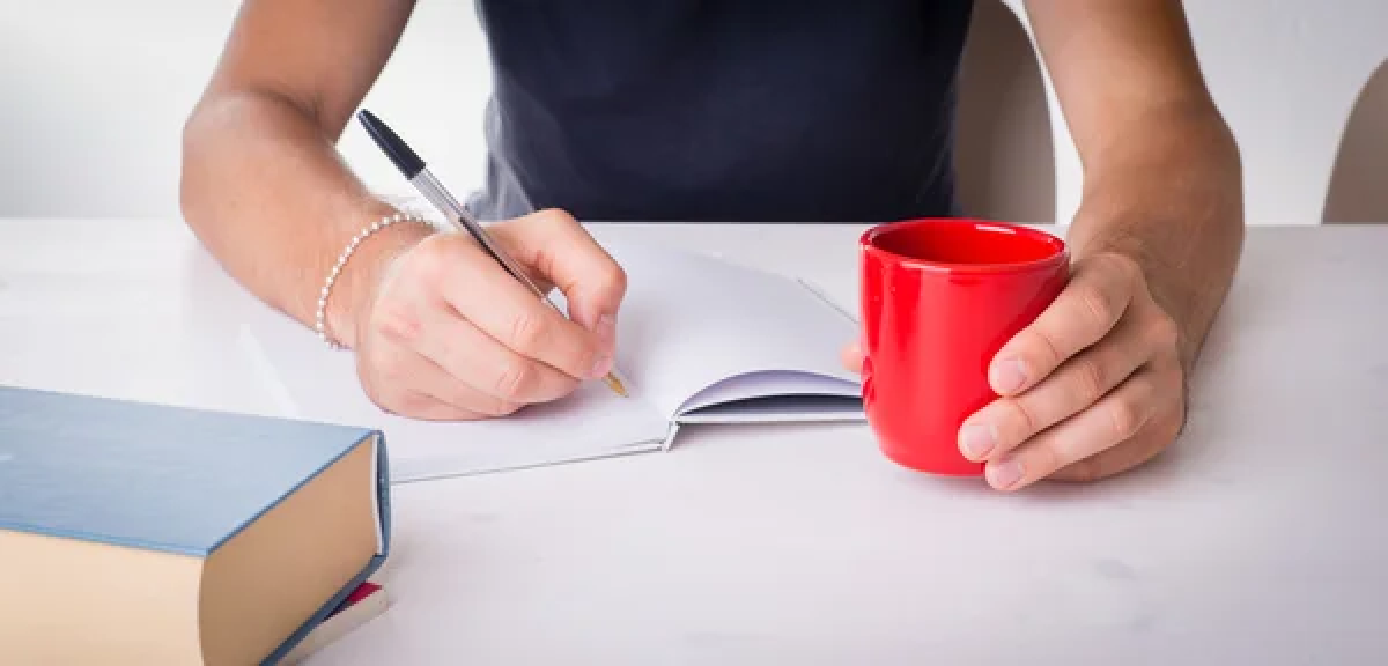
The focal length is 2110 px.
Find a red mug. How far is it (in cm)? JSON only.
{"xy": [944, 327], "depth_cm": 75.1}
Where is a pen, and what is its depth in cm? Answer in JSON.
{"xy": [452, 209], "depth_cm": 83.5}
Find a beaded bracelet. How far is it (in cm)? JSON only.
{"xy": [343, 262], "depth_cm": 92.3}
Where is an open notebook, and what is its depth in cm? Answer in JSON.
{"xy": [662, 371], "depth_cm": 85.6}
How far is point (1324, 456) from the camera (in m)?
0.816
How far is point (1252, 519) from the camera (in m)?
0.765
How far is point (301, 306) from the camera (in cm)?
94.4
